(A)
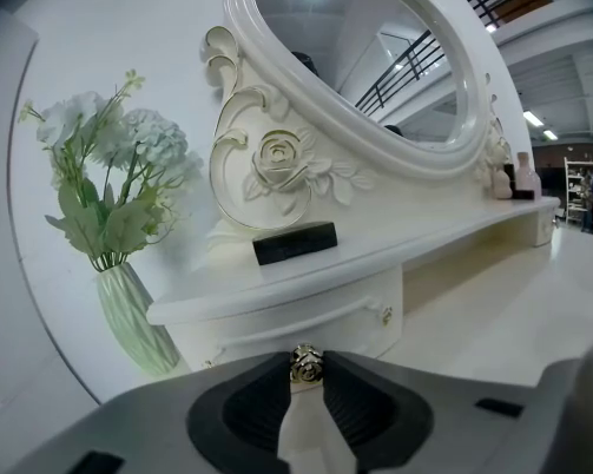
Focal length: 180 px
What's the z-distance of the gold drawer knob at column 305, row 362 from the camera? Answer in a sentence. The z-distance from the camera to the gold drawer knob at column 305, row 362 is 9.0 centimetres.
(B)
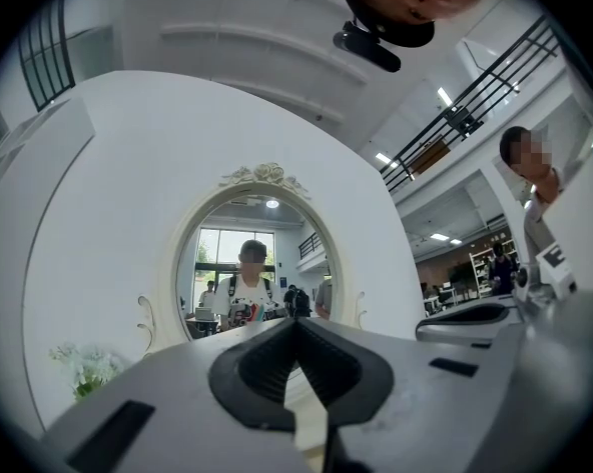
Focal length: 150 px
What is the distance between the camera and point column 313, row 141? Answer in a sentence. The camera sees point column 313, row 141 at a depth of 81.8 centimetres.
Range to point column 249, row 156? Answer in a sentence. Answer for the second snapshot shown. The depth of point column 249, row 156 is 55.1 centimetres.
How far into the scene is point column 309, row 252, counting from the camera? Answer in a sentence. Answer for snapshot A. The distance from the camera to point column 309, row 252 is 13.2 centimetres.
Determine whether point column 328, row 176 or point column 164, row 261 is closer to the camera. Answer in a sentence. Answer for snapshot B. In the comparison between point column 328, row 176 and point column 164, row 261, the closer to the camera is point column 164, row 261.
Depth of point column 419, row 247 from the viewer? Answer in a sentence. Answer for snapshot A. Relative to the camera, point column 419, row 247 sits at a depth of 10.4 centimetres.
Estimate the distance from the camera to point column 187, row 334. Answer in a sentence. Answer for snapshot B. The image puts point column 187, row 334 at a depth of 26.0 centimetres.
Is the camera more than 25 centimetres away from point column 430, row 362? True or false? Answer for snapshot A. false
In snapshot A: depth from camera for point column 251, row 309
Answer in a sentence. Relative to the camera, point column 251, row 309 sits at a depth of 8.7 centimetres.
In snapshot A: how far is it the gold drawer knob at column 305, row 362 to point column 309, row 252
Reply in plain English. Straight-line distance, the gold drawer knob at column 305, row 362 to point column 309, row 252: 7.6 centimetres.
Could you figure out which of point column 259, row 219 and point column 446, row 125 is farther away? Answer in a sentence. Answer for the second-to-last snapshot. When point column 259, row 219 and point column 446, row 125 are compared by camera distance, the farther is point column 446, row 125.
